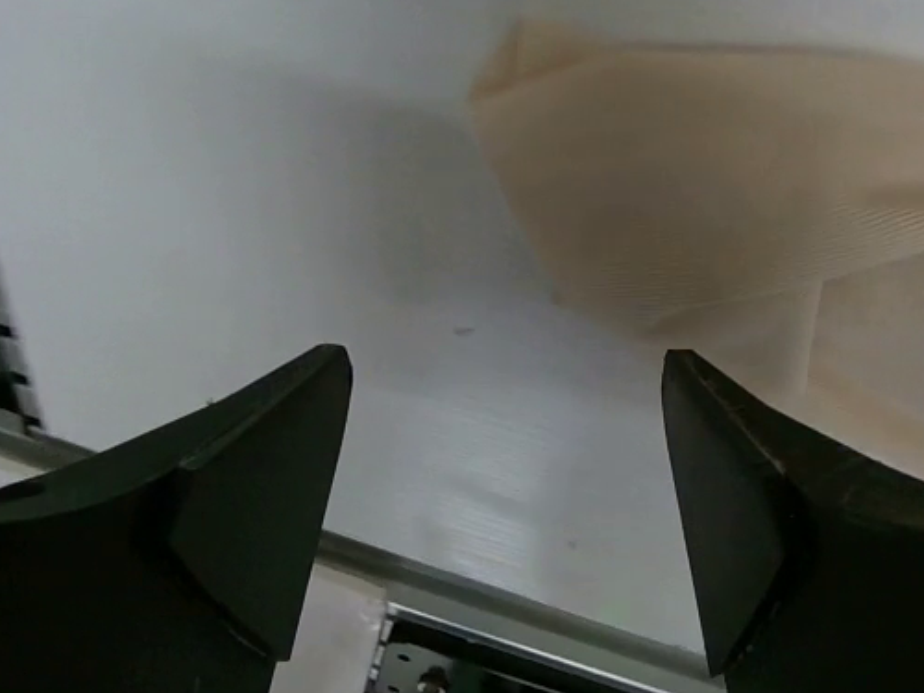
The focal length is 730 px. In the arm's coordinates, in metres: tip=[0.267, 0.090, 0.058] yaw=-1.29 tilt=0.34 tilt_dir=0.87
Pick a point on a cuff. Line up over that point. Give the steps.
Cuff: pixel (764, 204)
Going straight down, the gripper lands at: (541, 249)
Offset right in the picture ≈ 0.052 m
Offset up in the picture ≈ 0.019 m
Picture right, in the arm's axes = (cos(yaw), sin(yaw)) = (cos(-1.29), sin(-1.29)) = (0.277, -0.961)
Picture up, in the arm's axes = (-sin(yaw), cos(yaw)) = (0.961, 0.277)
Move = offset right × picture right + offset up × picture up = 0.052 × (0.277, -0.961) + 0.019 × (0.961, 0.277) = (0.033, -0.045) m
Target = tip + move = (0.267, 0.090) + (0.033, -0.045) = (0.300, 0.045) m
Distance to move = √(0.033² + (-0.045)²) = 0.056 m
Already lined up (within 0.02 m)? 0.056 ≥ 0.02, so no
